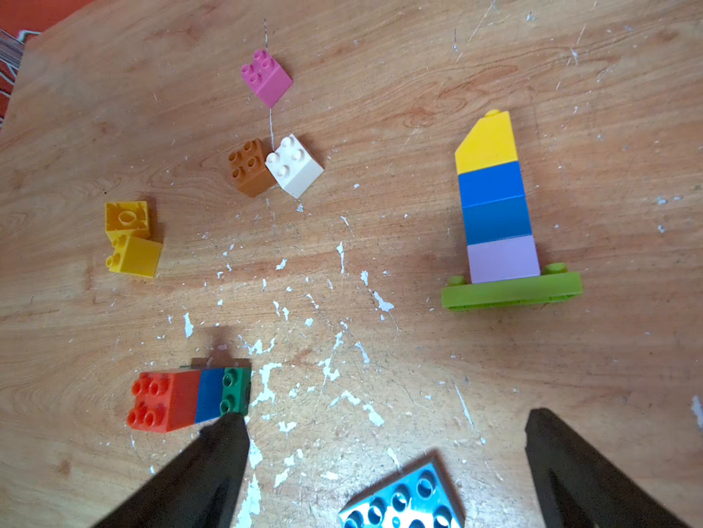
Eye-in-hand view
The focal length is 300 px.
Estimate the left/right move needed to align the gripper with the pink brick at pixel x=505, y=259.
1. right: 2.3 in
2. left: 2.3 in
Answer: 1.
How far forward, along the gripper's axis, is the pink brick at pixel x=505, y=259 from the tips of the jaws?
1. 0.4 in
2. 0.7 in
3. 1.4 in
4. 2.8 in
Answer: 4.
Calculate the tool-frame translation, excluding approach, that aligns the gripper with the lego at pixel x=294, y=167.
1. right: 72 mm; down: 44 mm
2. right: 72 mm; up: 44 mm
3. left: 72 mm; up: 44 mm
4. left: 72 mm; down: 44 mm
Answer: 3.
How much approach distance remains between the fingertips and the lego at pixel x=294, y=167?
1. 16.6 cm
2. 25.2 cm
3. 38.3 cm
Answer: 1.
